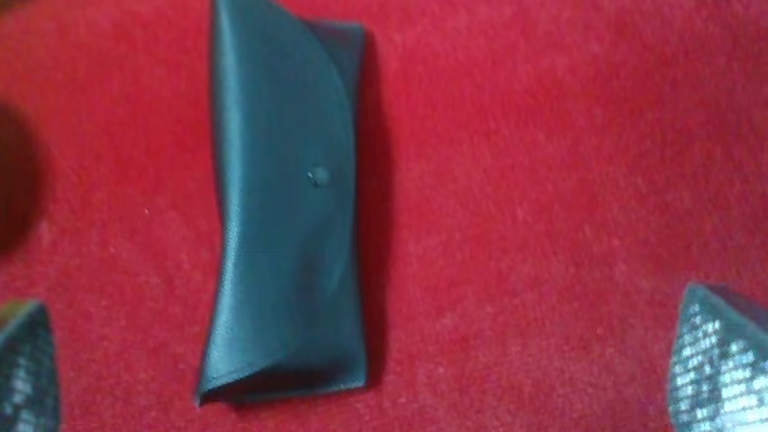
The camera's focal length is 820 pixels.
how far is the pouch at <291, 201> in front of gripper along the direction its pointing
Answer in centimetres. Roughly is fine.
approx. 20 centimetres
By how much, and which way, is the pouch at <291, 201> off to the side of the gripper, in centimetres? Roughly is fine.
2 centimetres left
